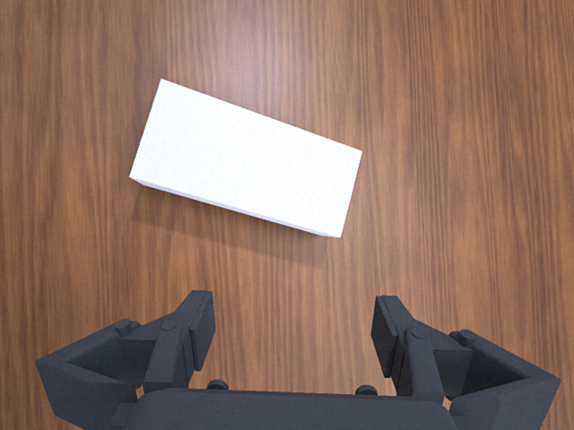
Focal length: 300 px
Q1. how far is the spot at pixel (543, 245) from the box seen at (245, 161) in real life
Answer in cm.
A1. They're about 32.8 cm apart.

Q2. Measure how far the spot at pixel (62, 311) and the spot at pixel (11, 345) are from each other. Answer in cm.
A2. approx 3.7 cm

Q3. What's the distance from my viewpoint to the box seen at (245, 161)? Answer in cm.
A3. The box seen at (245, 161) sits about 20.8 cm away.

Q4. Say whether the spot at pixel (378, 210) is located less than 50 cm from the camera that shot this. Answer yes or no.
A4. yes

